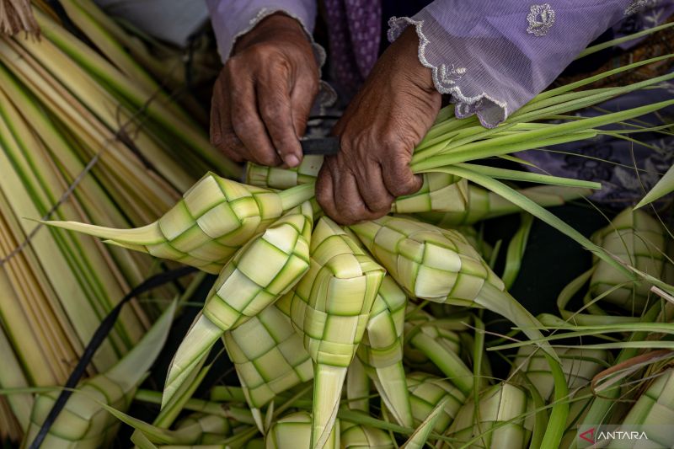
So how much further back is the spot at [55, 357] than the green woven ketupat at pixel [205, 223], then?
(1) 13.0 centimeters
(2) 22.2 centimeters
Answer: 2
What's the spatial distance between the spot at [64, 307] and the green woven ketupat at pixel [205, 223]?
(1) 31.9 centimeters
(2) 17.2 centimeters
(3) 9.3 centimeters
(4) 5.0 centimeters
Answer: 1
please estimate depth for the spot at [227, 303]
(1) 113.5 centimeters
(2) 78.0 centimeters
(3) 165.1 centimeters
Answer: 2
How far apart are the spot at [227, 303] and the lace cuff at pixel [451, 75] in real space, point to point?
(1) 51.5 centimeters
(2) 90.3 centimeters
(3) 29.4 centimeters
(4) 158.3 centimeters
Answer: 3
